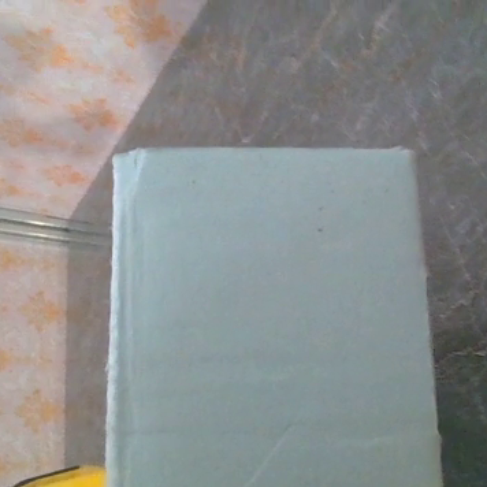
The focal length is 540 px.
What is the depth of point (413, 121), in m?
0.219
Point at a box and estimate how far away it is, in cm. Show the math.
Pixel: (270, 411)
Opposite edges: (108, 402), (435, 402)
Apparent span = 435 - 108 = 327 px
True span: about 4.0 cm
Depth = focal length * true span / apparent span = 540 * 4.0 / 327 = 6.6 cm
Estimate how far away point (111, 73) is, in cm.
48.2
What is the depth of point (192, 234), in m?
0.069
